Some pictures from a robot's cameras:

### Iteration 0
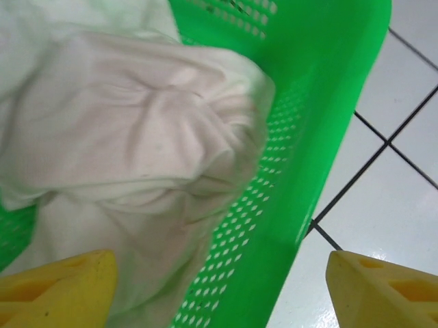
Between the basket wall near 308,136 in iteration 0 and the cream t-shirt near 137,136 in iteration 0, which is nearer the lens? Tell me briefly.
The nearer one is the basket wall.


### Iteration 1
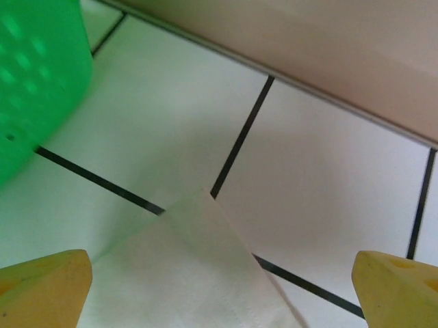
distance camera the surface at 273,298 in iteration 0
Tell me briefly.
I'd say 10.0cm.

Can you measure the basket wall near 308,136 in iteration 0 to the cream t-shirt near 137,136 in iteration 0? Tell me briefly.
Approximately 9.4cm.

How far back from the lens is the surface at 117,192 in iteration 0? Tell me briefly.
It's about 15.6cm away.

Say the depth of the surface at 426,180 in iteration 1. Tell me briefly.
I'd estimate 14.5cm.

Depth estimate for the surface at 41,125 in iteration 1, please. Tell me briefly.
It's roughly 12.4cm from the lens.

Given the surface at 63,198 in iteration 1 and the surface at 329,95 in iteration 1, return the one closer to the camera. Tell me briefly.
The closer one is the surface at 63,198 in iteration 1.

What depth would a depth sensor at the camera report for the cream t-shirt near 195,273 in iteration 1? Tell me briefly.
The camera is 12.3cm from the cream t-shirt near 195,273 in iteration 1.

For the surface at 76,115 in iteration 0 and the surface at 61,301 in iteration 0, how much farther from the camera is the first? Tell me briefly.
That's about 9.4cm.

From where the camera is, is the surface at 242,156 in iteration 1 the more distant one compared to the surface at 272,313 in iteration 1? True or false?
true

